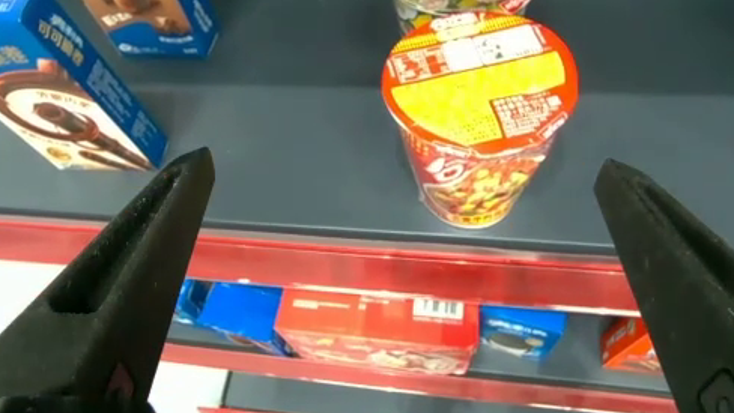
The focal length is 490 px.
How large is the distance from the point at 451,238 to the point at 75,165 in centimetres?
29.4

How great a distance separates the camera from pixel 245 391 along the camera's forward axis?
1.130 meters

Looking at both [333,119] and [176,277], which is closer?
[176,277]

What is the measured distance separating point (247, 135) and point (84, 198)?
13.2 centimetres

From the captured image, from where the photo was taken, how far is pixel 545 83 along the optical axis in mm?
233

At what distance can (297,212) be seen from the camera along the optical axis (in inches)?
13.33

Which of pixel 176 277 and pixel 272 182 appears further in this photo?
pixel 272 182

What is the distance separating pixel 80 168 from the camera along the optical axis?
0.382m

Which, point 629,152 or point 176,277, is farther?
point 629,152

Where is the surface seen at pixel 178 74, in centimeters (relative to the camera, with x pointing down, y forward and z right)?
(-11.5, 42.5, -16.4)

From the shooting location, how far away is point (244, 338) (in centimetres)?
68.4

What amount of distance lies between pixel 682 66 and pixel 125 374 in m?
0.420

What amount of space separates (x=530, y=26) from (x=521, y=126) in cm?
6.8

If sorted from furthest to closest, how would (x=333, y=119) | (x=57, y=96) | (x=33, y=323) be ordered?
(x=333, y=119) > (x=57, y=96) > (x=33, y=323)

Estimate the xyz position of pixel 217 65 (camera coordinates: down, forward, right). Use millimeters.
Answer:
(-124, 426, -130)

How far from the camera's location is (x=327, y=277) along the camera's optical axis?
342 mm

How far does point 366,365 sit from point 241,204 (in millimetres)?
400

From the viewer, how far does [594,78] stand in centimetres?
36.9

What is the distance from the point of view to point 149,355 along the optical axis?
94mm

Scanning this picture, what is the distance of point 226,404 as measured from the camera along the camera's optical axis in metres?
1.132

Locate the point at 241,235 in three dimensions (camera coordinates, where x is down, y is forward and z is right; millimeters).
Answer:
(20, 335, -85)

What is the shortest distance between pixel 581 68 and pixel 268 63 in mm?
254

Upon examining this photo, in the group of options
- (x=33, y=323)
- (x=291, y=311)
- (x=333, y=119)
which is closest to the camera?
(x=33, y=323)
